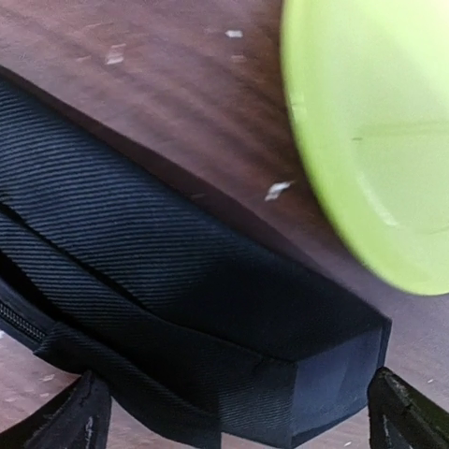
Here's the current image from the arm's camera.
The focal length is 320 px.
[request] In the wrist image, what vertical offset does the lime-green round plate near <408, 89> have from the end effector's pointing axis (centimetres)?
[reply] up 9.3
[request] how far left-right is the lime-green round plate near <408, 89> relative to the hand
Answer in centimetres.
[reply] right 6.2
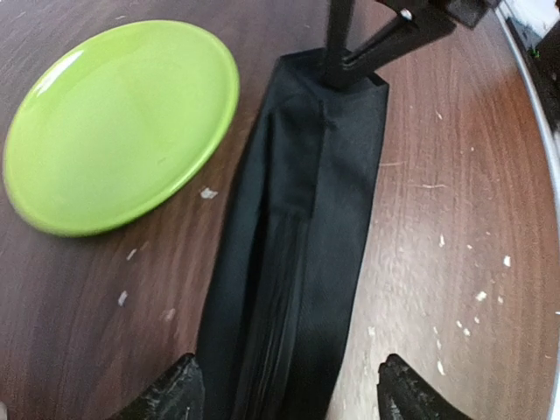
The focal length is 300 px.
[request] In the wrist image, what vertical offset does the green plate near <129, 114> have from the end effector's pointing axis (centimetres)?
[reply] up 8.1
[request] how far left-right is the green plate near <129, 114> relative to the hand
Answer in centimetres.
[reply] left 9.6
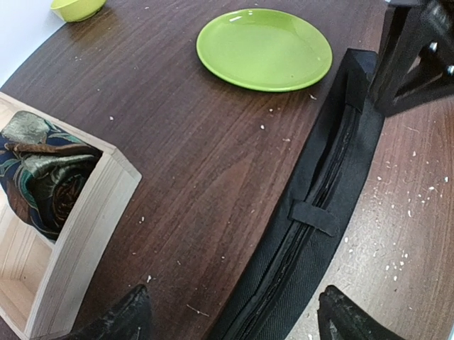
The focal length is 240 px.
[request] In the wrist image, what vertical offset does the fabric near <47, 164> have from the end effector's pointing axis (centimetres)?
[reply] up 4.7
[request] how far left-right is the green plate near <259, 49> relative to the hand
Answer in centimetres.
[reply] right 2.7
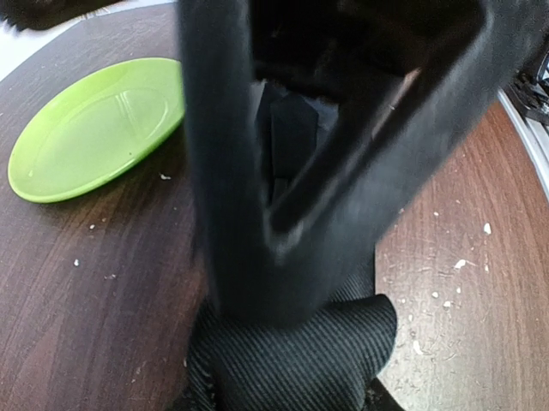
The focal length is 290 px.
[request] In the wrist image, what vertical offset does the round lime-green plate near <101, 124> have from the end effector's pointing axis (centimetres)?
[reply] up 7.4
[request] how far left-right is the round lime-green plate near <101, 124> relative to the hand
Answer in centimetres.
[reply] left 13.5
